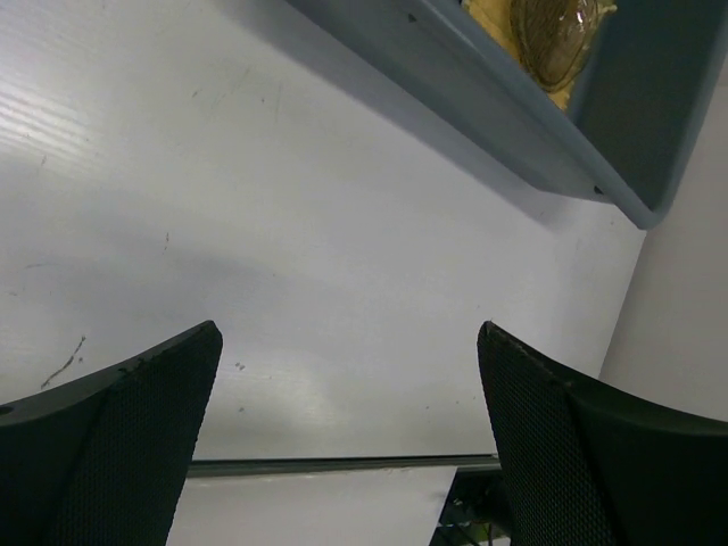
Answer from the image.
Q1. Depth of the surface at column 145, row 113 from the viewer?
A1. 11.4 inches

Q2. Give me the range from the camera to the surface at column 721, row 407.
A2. 27.3 inches

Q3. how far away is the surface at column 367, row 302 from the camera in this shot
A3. 17.3 inches

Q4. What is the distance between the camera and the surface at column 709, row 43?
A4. 19.0 inches

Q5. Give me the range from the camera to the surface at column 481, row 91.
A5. 12.7 inches

